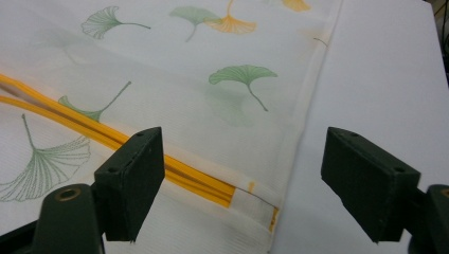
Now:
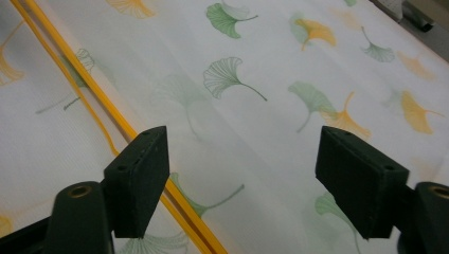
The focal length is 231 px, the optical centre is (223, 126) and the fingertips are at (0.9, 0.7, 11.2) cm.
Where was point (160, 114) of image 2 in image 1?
[37, 60]
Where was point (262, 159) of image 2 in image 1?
[154, 67]
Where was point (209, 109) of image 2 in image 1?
[91, 47]
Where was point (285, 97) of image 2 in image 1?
[168, 21]
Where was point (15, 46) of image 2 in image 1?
out of view
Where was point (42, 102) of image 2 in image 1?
out of view
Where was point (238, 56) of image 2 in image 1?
[114, 5]
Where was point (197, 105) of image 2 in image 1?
[77, 46]
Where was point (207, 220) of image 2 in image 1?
[105, 121]
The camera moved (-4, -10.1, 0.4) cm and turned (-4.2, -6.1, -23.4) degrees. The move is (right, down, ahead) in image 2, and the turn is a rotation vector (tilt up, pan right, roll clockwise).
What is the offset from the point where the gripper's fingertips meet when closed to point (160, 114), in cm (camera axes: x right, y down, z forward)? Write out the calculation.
Same point in image 1: (37, 60)
Lens distortion: small
With the camera's turn undone = (37, 60) rotated by (4.2, 6.1, 23.4) degrees = (111, -15)
Disparity in y = -15 - 114 = -129 px
Pixels from centre = -15 - 126 = -141 px
Depth = (focal length × move down - pixels from centre × move ahead) / disparity = (231 × (-10.1) - (-141) × 0.4) / (-129) = (-2333.1 - (-56.4)) / (-129) = -2276.7 / (-129) = 17.6 cm
Right of the camera = (x - centre x) × depth / focal length = (160 - 223) × 17.6 / 231 = -4.8 cm
Down from the camera = (y - centre y) × depth / focal length = (114 - 126) × 17.6 / 231 = -0.9 cm
Offset = (right, down, depth) - fingertips = (-4.8, -0.9, 17.6) - (0.9, 0.7, 11.2) = (-5.7, -1.6, 6.4) cm
Would the fingertips close on that exact spot? no
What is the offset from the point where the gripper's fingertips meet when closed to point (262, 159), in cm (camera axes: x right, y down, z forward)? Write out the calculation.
Same point in image 1: (154, 67)
Lens distortion: small
With the camera's turn undone = (154, 67) rotated by (4.2, 6.1, 23.4) degrees = (210, 32)
Disparity in y = 32 - 159 = -127 px
Pixels from centre = 32 - 126 = -94 px
Depth = (focal length × move down - pixels from centre × move ahead) / disparity = (231 × (-10.1) - (-94) × 0.4) / (-127) = (-2333.1 - (-37.6)) / (-127) = -2295.5 / (-127) = 18.1 cm
Right of the camera = (x - centre x) × depth / focal length = (262 - 223) × 18.1 / 231 = 3.1 cm
Down from the camera = (y - centre y) × depth / focal length = (159 - 126) × 18.1 / 231 = 2.6 cm
Offset = (right, down, depth) - fingertips = (3.1, 2.6, 18.1) - (0.9, 0.7, 11.2) = (2.2, 1.9, 6.9) cm
Would the fingertips close on that exact spot? no
